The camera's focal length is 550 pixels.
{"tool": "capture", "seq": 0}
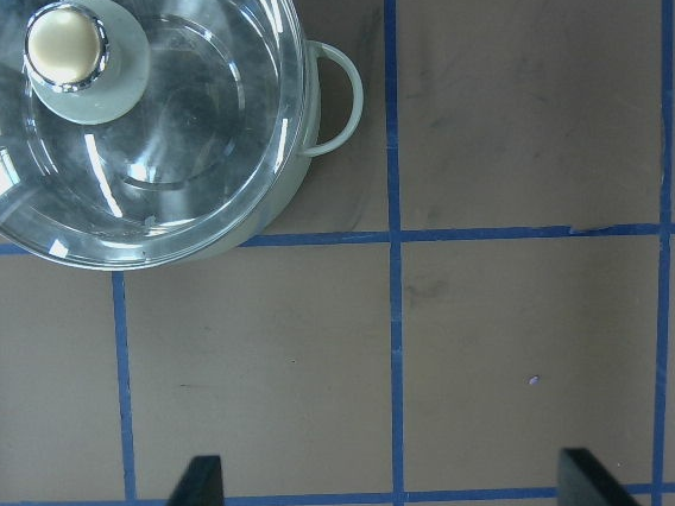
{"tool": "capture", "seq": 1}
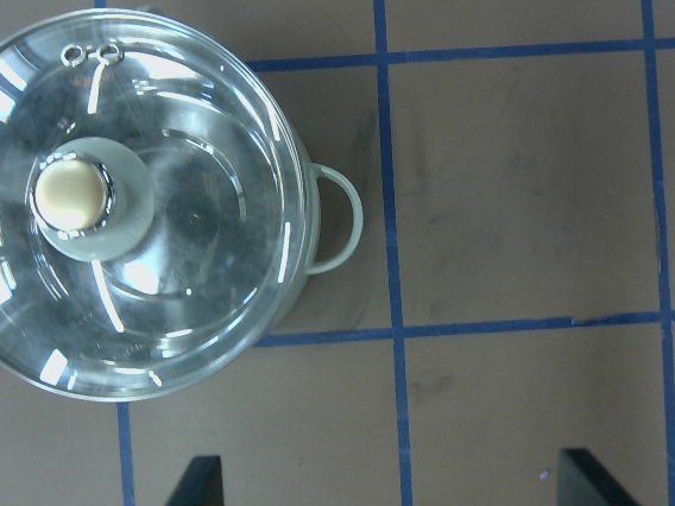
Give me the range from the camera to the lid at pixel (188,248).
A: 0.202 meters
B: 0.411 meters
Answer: B
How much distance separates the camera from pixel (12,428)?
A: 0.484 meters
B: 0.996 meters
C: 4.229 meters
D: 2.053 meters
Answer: A
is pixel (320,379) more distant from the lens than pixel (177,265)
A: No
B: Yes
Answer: B
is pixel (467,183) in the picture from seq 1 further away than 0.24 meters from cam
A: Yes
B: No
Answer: A
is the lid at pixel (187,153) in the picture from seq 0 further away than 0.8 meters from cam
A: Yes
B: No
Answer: B
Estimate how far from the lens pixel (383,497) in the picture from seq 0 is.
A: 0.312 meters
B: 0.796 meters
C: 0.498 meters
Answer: C
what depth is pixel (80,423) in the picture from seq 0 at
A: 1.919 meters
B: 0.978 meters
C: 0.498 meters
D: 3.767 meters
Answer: C
